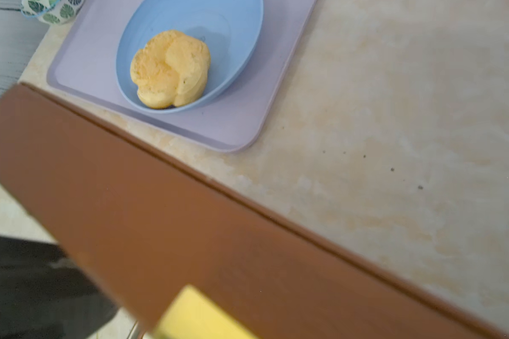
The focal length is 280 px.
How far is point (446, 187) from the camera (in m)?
0.215
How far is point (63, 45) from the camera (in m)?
0.459
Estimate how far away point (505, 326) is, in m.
0.182
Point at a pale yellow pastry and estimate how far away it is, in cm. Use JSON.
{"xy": [172, 64], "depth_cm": 31.2}
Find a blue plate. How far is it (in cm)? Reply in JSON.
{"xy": [208, 2], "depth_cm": 35.9}
